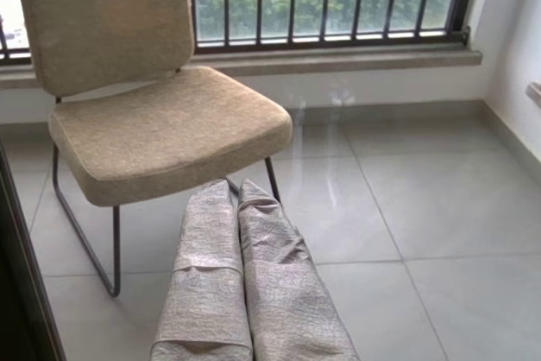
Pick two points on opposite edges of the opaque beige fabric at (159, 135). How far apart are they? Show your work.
True size ≈ 62.2 cm
Opposite edges: (66, 161), (277, 104)
Size in pixels = √((277 - 66)² + (161 - 104)²) = 219 px
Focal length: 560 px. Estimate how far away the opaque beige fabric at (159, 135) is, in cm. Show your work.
Distance from the camera = focal length · true size / size in pixels = 560 · 62.2 / 219 = 159.1 cm
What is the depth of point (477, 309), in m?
1.54
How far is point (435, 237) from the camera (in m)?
1.76
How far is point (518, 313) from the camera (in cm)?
152.7
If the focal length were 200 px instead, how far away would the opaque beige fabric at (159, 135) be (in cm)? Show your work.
Distance from the camera = focal length · true size / size in pixels = 200 · 62.2 / 219 = 56.8 cm
